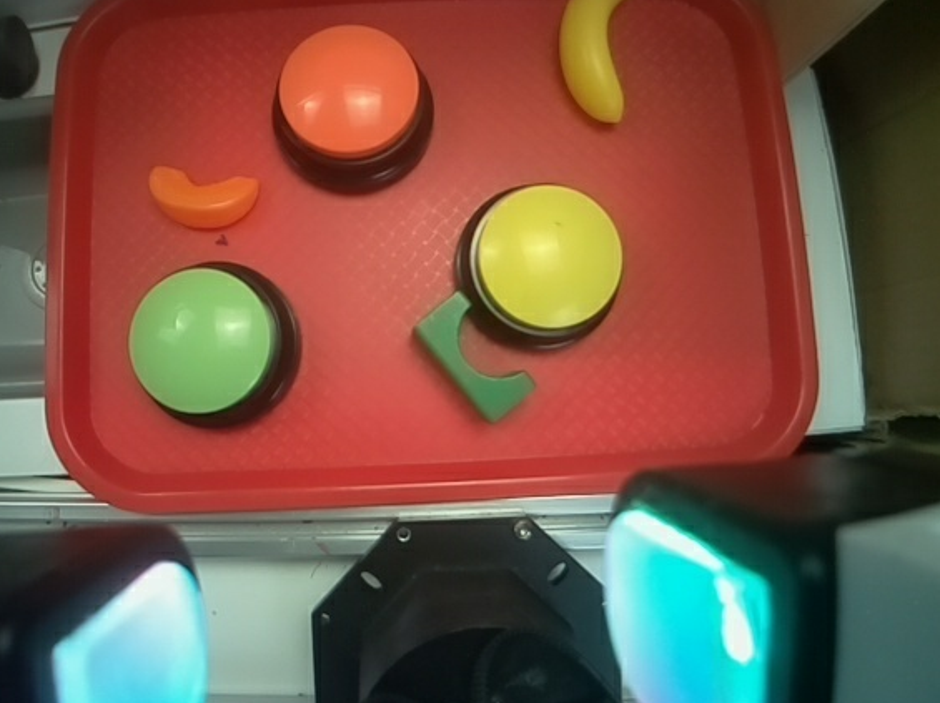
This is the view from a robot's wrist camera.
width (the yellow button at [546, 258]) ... 2.9 inches
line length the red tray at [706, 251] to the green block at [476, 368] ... 5.8 inches
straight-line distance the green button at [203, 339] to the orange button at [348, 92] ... 5.7 inches
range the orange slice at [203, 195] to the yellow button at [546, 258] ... 7.2 inches
